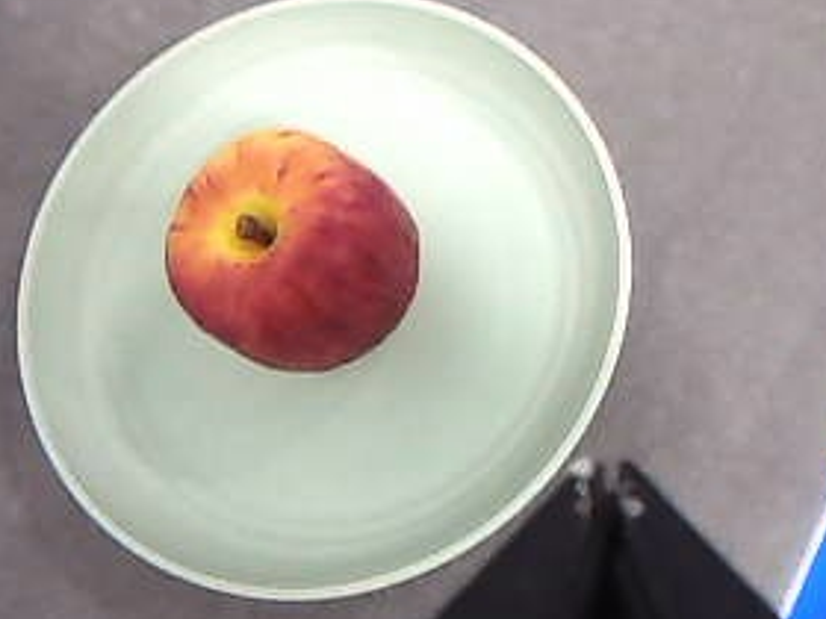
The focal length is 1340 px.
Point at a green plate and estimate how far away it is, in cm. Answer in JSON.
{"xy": [266, 484], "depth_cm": 43.6}
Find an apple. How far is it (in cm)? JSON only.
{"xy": [293, 249], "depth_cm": 39.5}
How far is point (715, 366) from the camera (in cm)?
43.1
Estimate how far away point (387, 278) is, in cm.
42.1
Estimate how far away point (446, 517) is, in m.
0.423
